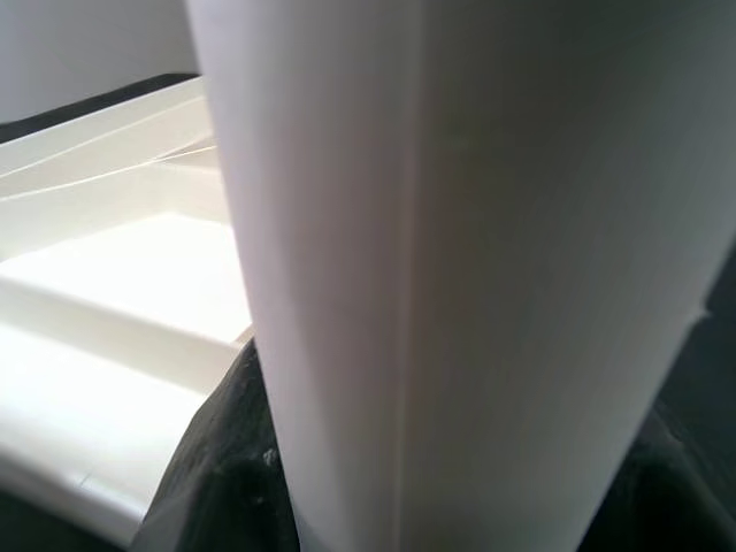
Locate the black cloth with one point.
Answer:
[213, 489]

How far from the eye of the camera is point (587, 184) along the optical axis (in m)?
0.045

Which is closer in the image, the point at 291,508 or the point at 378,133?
the point at 378,133

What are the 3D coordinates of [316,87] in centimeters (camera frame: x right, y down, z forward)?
(-0.5, -1.7, 4.4)

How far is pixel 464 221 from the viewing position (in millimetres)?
47

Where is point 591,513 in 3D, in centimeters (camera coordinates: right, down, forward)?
(3.1, 3.3, 6.4)

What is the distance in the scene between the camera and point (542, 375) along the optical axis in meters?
0.056

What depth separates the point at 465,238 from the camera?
0.156 ft

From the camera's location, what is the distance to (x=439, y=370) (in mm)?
56

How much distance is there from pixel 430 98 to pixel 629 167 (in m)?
0.021

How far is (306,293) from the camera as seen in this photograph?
0.056 metres

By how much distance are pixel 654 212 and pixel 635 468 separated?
1.40 inches

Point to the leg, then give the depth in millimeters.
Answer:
(460, 277), 50 millimeters

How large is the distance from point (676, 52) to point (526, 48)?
0.014m

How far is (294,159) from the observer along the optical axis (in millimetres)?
49

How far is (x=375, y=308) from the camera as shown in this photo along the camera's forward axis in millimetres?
53

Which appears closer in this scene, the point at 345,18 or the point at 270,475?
the point at 345,18
